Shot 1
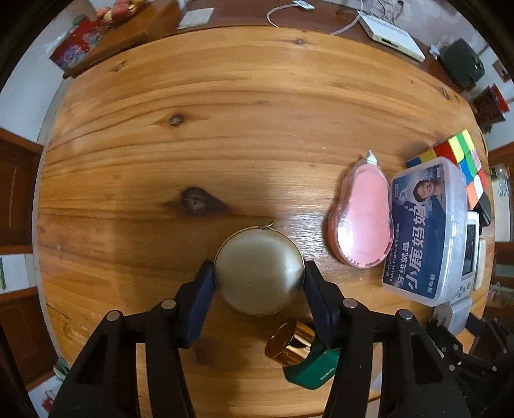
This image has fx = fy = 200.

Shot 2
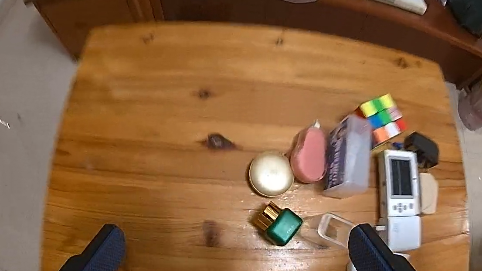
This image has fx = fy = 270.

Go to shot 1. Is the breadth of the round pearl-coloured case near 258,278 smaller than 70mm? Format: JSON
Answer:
{"value": true}
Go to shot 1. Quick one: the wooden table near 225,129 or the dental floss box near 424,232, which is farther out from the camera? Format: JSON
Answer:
{"value": "wooden table"}
